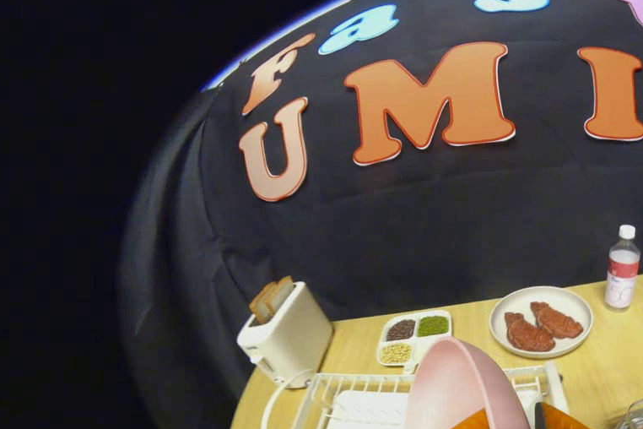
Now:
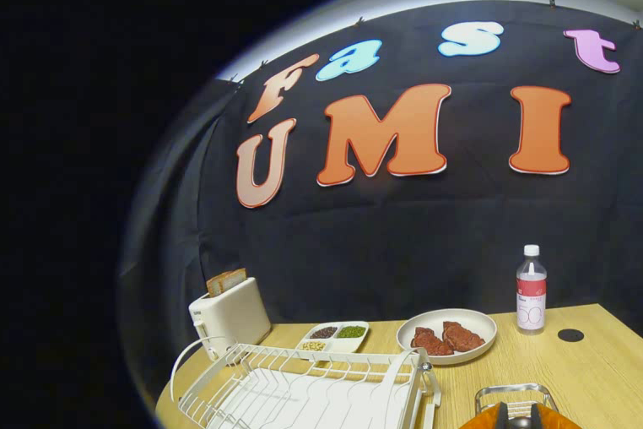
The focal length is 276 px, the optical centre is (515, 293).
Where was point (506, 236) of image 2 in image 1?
[584, 205]
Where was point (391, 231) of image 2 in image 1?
[458, 208]
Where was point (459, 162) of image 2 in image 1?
[529, 128]
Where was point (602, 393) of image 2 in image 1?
out of view
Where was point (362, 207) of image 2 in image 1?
[416, 184]
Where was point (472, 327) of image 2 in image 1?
[564, 308]
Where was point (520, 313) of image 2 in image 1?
[610, 292]
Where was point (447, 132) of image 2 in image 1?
[511, 95]
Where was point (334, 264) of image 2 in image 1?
[393, 248]
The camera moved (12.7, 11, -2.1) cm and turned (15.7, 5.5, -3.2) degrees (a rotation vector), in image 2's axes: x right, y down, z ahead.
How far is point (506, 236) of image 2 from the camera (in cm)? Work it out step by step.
Match in image 1: (584, 205)
Lens distortion: too large to triangulate
Depth by eye ≈ 66.0 cm
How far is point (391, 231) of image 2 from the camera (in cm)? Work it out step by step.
Match in image 1: (458, 208)
Lens distortion: too large to triangulate
Depth by eye ≈ 60.5 cm
